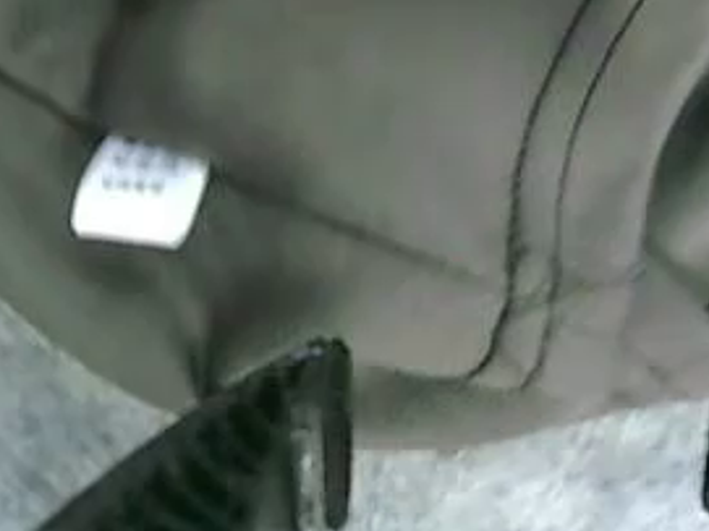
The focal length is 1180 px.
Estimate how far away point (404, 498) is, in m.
0.182
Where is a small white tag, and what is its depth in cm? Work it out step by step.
Location: (142, 189)
Opposite edges: (126, 245), (152, 146)
Size in pixels = sqrt((152 - 126)**2 + (245 - 146)**2) = 102 px
Physical size ~ 1.4 cm
Depth = focal length * physical size / size in pixels = 1180 * 1.4 / 102 = 16.2 cm
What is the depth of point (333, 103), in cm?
16.3
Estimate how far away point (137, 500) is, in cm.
9.8
